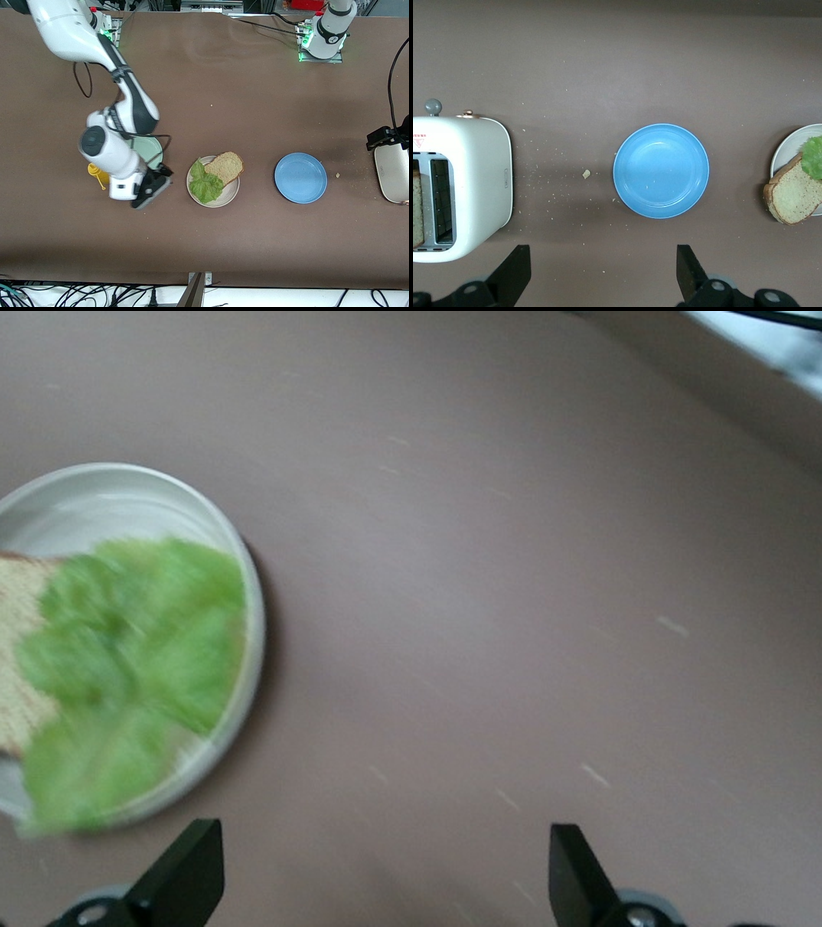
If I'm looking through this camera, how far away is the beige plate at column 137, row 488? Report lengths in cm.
32.9 cm.
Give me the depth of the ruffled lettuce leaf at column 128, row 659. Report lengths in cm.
Close to 30.2 cm.
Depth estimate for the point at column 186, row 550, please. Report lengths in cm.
Somewhere near 30.8 cm.
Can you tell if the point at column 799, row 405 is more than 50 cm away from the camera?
no
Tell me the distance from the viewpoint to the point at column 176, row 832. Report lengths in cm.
The depth is 30.9 cm.
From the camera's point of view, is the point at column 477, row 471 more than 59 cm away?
no
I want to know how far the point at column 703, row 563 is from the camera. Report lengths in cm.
Close to 29.1 cm.
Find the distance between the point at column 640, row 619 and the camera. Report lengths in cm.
Looks like 29.0 cm.
